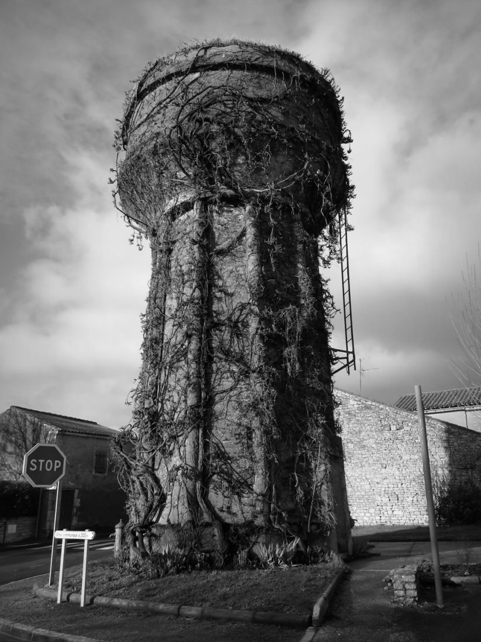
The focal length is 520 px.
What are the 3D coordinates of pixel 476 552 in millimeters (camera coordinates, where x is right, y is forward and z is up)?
(4613, 10232, -4520)

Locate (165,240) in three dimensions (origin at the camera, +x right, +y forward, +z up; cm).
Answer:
(-170, 1173, 182)

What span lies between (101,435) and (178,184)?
1862 cm

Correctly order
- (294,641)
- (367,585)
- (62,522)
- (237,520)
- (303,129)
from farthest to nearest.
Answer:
1. (62,522)
2. (303,129)
3. (237,520)
4. (367,585)
5. (294,641)

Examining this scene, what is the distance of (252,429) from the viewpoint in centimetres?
963

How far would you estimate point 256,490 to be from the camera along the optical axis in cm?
928

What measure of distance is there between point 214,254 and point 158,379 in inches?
113

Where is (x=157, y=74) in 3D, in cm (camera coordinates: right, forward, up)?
(-194, 1213, 576)

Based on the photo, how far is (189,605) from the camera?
6.88 metres

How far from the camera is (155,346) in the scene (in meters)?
11.1

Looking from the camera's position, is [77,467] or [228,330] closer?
[228,330]

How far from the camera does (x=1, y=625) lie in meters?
6.89

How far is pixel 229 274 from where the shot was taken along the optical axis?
10.9 meters

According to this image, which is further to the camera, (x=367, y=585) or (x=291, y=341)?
(x=291, y=341)

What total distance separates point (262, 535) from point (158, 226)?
7.23 meters

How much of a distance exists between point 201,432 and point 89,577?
3056 millimetres

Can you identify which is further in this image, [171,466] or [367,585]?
[171,466]

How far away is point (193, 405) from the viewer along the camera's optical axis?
9932mm

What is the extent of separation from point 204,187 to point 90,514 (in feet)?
63.7

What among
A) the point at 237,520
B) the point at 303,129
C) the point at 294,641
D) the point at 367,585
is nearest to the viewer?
the point at 294,641

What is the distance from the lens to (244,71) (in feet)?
37.7

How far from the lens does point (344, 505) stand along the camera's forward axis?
10470 millimetres

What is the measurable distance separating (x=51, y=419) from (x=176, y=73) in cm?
2081
